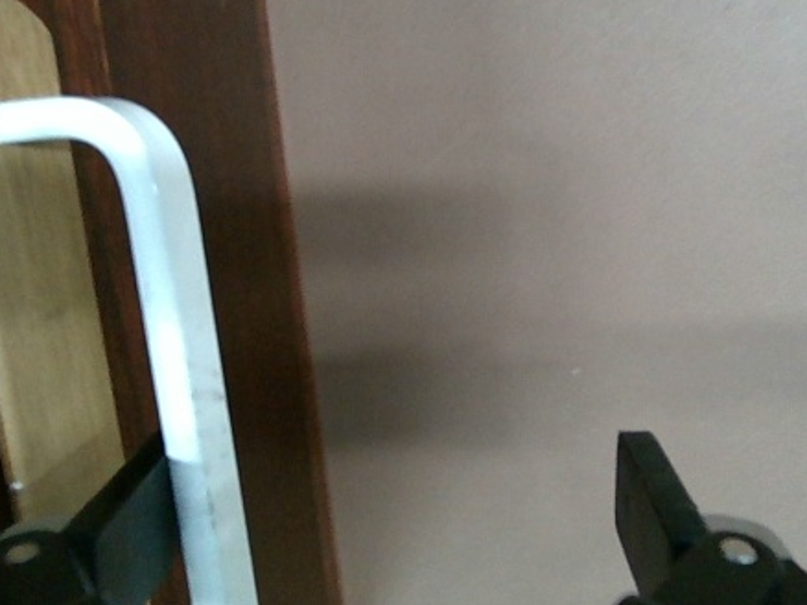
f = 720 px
Which one are the fingertips closer to: the brass plate at pixel (11, 251) or the handle at pixel (181, 342)?
The handle.
